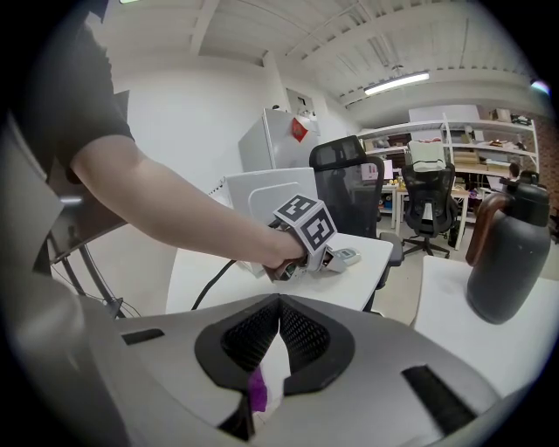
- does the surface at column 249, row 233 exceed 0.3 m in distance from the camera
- No.
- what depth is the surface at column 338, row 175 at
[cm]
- 75.0 cm.
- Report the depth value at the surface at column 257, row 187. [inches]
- 11.7 in.
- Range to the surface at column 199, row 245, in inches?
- 6.2 in.
